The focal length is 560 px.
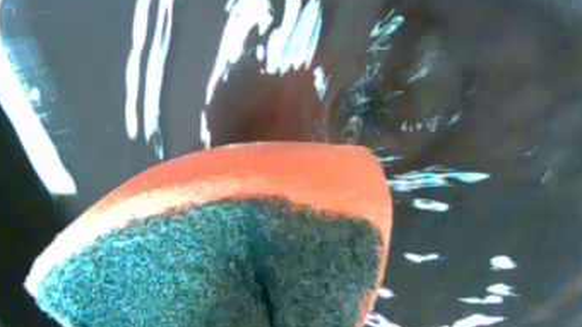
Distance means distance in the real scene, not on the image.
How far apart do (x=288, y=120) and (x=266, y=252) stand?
72mm

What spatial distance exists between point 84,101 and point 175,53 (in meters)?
0.029

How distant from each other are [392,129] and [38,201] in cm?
10.4

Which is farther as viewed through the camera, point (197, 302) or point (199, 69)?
point (199, 69)

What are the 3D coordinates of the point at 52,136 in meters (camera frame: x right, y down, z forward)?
(-0.067, -0.008, 0.153)

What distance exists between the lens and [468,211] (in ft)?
0.497

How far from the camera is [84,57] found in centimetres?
14.6

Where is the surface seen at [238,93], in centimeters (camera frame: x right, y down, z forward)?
(-1.4, -1.8, 14.6)

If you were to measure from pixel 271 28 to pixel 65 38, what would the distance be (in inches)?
2.14

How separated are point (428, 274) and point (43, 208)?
0.114m

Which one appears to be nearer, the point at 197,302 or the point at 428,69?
the point at 197,302

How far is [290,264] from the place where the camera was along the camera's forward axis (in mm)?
79

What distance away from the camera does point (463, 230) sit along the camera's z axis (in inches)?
6.03

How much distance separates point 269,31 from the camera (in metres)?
0.140

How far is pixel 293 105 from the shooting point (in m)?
0.146

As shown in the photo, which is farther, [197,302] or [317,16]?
[317,16]

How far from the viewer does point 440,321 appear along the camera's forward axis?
0.533ft

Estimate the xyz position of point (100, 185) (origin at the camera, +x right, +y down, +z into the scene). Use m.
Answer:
(-0.055, 0.006, 0.157)

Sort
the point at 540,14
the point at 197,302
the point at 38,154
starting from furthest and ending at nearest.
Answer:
1. the point at 38,154
2. the point at 540,14
3. the point at 197,302

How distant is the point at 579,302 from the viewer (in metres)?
0.157

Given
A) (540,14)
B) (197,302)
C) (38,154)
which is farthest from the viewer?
(38,154)

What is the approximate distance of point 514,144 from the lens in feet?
0.475
